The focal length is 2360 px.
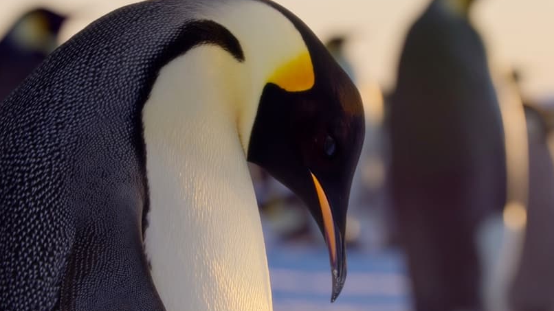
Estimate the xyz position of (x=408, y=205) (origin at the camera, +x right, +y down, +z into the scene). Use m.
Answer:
(0.63, 0.24, 11.28)

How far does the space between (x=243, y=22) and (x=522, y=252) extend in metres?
8.69

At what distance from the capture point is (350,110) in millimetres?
3984

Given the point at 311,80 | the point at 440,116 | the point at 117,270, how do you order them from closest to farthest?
the point at 117,270
the point at 311,80
the point at 440,116

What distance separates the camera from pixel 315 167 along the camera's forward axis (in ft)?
13.0

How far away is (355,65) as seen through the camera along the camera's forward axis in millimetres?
24309

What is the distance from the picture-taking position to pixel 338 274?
3.90 meters

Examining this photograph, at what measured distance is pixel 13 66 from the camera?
1131 cm

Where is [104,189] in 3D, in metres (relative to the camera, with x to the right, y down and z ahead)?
(-0.25, 0.05, 3.39)

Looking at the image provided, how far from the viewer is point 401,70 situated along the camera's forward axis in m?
10.9

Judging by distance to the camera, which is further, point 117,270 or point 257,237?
point 257,237

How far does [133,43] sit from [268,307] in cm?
58

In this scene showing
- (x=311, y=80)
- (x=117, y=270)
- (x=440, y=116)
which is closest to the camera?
(x=117, y=270)

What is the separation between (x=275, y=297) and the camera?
14225 millimetres

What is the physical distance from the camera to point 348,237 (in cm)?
2040

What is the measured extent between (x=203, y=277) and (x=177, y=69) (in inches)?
13.2

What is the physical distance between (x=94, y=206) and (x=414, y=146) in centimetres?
769

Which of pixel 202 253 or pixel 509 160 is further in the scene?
pixel 509 160

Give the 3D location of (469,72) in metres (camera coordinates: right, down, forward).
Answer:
(0.88, -0.38, 10.81)

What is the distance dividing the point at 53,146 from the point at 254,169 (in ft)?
63.8

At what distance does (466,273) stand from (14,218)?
302 inches

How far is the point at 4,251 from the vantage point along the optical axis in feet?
11.4

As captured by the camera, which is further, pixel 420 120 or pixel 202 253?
pixel 420 120
